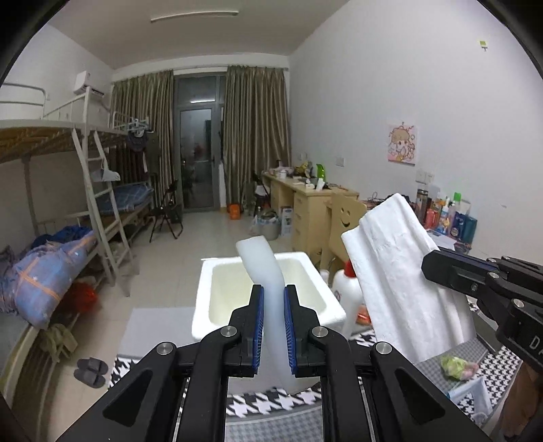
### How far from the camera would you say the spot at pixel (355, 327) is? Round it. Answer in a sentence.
The estimated depth of the spot at pixel (355, 327) from the camera is 0.40 m.

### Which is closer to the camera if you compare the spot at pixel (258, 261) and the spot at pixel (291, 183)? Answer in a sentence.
Between the spot at pixel (258, 261) and the spot at pixel (291, 183), the one more in the foreground is the spot at pixel (258, 261).

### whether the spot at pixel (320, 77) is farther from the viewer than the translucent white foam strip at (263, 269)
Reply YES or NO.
YES

